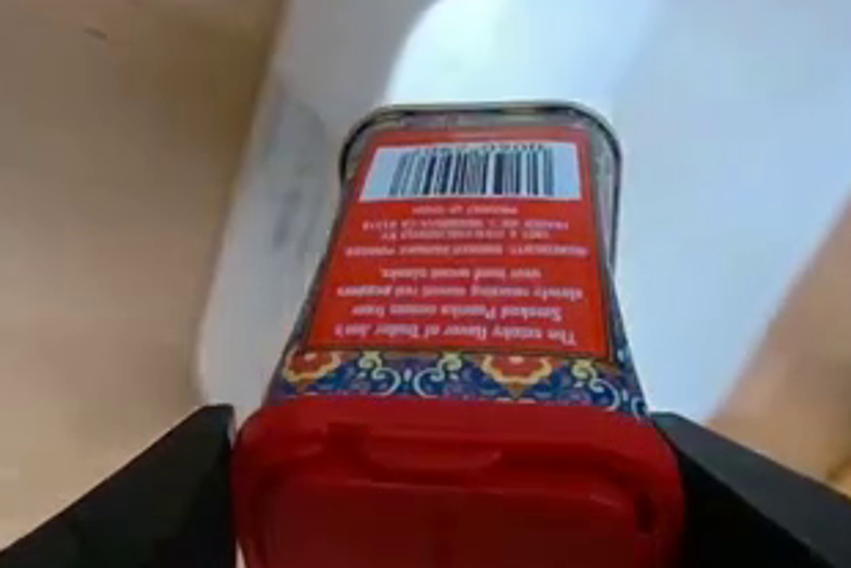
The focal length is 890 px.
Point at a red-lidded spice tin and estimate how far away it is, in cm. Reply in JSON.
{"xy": [451, 311], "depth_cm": 9.8}
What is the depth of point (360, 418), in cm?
8.5
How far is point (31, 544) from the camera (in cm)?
7.0
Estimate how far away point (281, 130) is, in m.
0.237
